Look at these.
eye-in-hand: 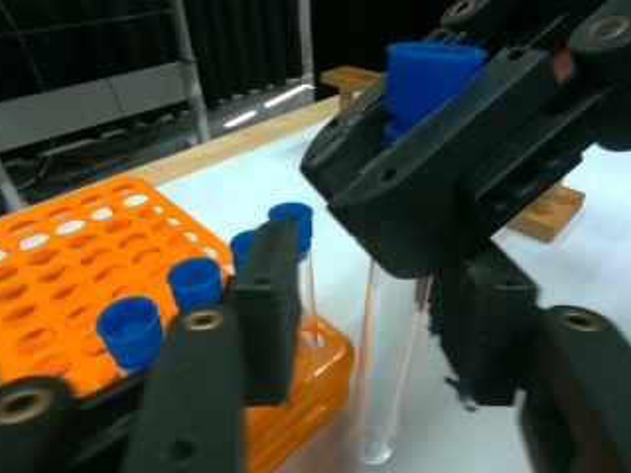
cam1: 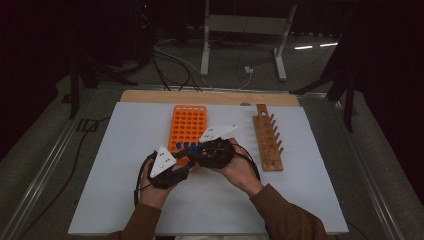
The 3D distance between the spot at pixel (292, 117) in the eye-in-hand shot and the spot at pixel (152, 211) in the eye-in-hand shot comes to 35 cm.
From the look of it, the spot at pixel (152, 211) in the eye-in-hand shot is 30 cm from the camera.
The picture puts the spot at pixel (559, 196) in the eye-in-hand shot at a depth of 34 cm.
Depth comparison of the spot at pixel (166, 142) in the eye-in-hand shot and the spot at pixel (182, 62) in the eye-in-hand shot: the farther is the spot at pixel (166, 142) in the eye-in-hand shot.
